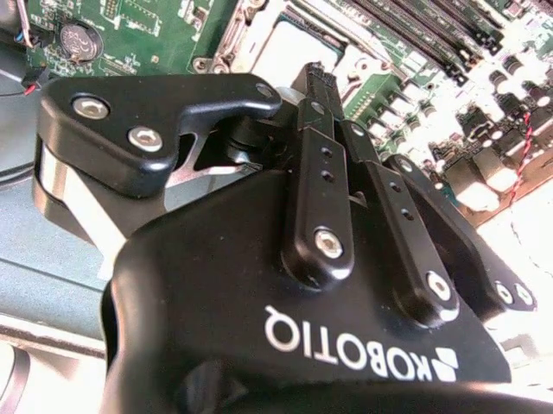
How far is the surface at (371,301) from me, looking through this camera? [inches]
2.6 inches.
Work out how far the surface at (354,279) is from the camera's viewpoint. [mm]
68 millimetres.
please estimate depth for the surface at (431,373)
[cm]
5.9 centimetres.
